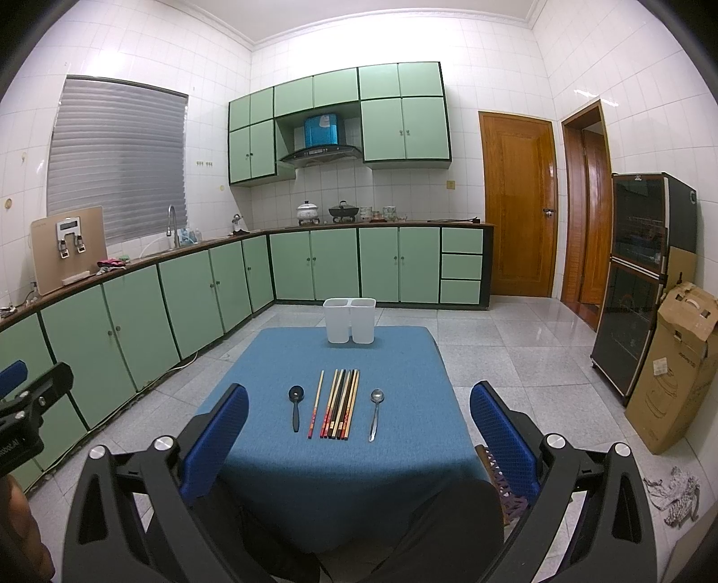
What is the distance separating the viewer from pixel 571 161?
6.447ft

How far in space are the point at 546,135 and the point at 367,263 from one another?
2.506 m

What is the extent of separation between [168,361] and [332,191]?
2.356 metres

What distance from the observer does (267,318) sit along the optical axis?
250.2 centimetres

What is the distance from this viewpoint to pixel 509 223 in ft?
8.338

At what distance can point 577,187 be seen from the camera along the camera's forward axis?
2.039 m

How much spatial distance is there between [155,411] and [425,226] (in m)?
2.407

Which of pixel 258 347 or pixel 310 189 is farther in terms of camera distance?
pixel 310 189

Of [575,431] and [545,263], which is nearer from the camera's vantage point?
[575,431]

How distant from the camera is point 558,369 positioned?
4.522ft

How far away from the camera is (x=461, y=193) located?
2569mm

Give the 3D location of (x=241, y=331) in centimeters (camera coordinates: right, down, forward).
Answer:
(-101.5, 22.8, 221.6)

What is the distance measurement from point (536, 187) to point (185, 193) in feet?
11.695

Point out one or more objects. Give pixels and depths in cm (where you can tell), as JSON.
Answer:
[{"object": "dark cabinet", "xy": [646, 278]}, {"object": "white two-compartment holder", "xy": [349, 319], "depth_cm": 81.6}, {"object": "metal spoon", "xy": [374, 412], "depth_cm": 53.9}, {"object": "black spoon", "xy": [295, 398], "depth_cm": 57.5}, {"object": "cardboard box", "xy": [677, 363]}, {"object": "blue cloth", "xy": [395, 358], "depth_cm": 74.3}]

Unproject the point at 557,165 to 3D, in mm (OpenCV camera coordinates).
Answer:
(2162, -1526, 2130)

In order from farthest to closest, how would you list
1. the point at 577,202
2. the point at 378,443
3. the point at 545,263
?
the point at 545,263 → the point at 577,202 → the point at 378,443

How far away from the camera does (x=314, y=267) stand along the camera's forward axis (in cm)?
264.2

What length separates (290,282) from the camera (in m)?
2.766
